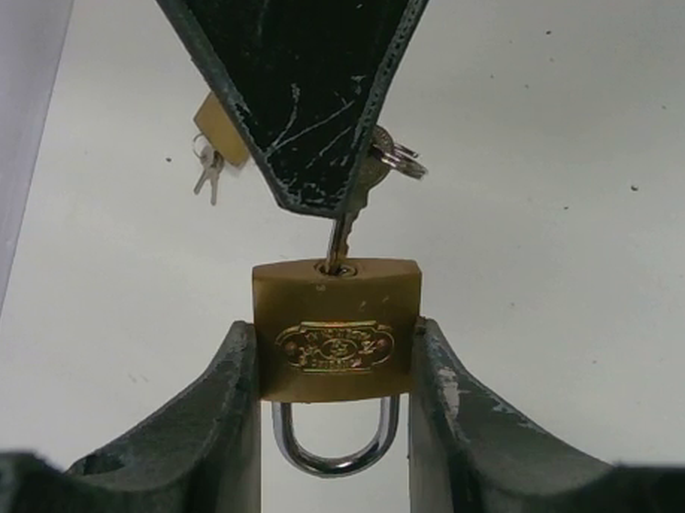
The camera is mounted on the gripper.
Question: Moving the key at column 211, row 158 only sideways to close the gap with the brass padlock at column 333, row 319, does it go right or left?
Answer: right

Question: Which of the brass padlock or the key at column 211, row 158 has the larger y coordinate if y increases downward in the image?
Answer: the brass padlock

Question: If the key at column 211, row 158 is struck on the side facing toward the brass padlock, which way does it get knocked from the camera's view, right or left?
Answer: left

